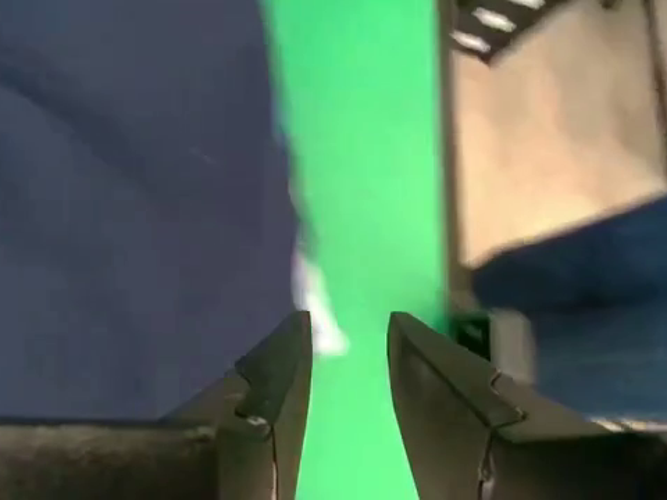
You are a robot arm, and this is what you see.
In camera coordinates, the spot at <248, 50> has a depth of 31.1 centimeters.
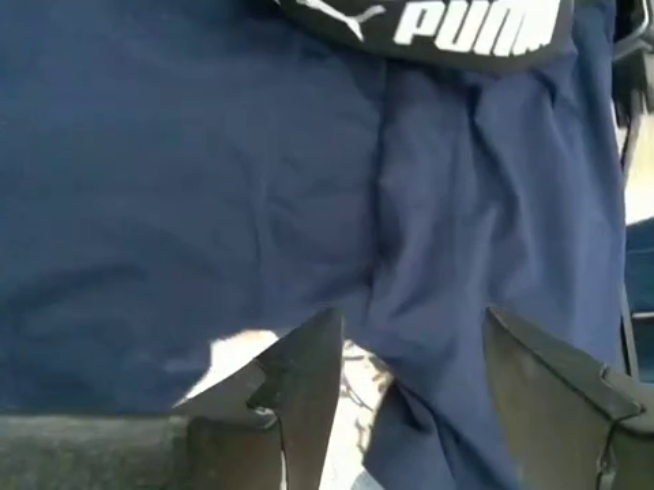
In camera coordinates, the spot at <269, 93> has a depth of 18.9 centimeters.
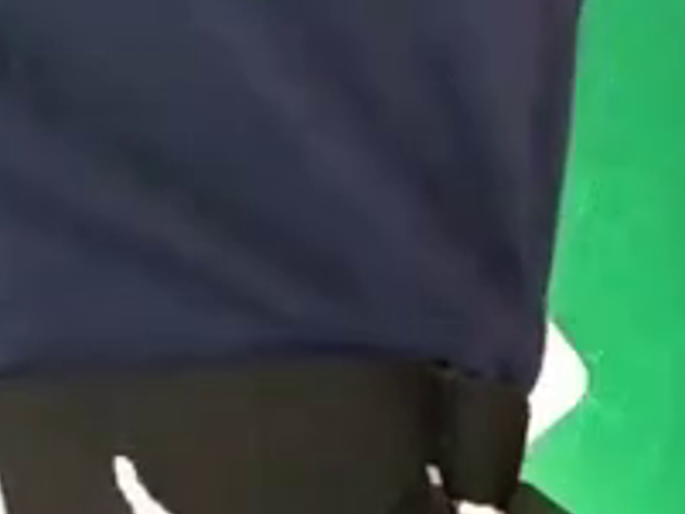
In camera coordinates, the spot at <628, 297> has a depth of 22.3 centimeters.
